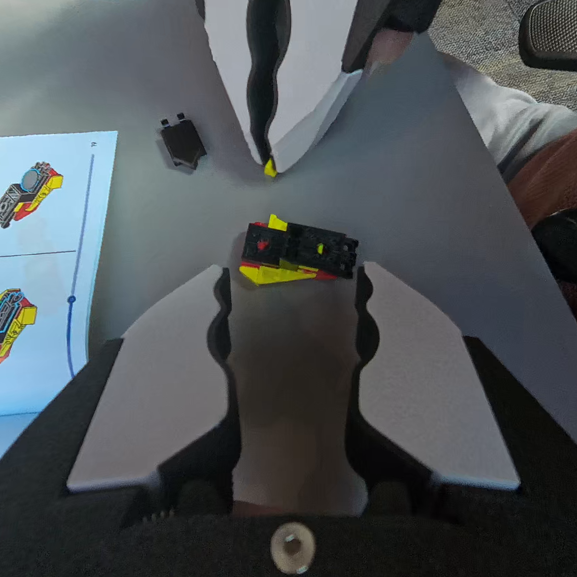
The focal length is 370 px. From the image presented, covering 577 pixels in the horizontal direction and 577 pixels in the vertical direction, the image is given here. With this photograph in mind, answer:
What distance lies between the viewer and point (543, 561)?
0.165 ft

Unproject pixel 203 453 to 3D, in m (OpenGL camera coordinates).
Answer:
(-0.015, -0.030, -0.067)

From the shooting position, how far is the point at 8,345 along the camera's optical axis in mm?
142

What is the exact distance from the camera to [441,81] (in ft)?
0.614

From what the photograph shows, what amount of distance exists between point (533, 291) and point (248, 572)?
16.3cm

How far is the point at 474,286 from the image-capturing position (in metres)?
0.161

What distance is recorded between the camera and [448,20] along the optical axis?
42.92 inches

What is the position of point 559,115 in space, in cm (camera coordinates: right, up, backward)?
(22.9, 14.5, -30.9)

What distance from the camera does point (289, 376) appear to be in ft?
0.504

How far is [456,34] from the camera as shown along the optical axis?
1.078 meters

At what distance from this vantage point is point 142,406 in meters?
0.074

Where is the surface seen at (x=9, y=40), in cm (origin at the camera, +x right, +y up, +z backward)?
(-14.3, 12.7, -19.6)

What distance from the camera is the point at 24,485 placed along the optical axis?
0.060 meters
